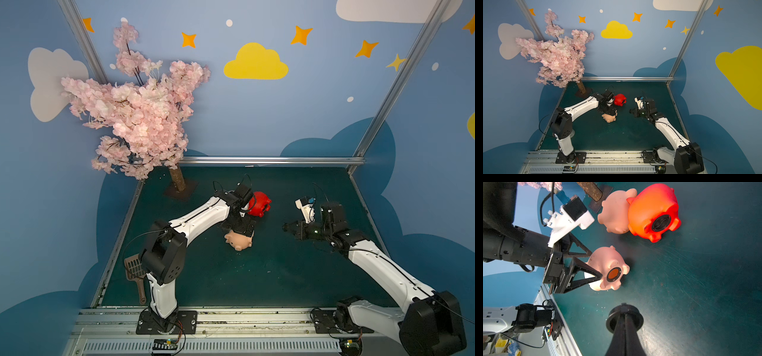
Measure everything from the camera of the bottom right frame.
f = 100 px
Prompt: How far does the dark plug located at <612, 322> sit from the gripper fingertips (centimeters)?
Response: 1.1 centimeters.

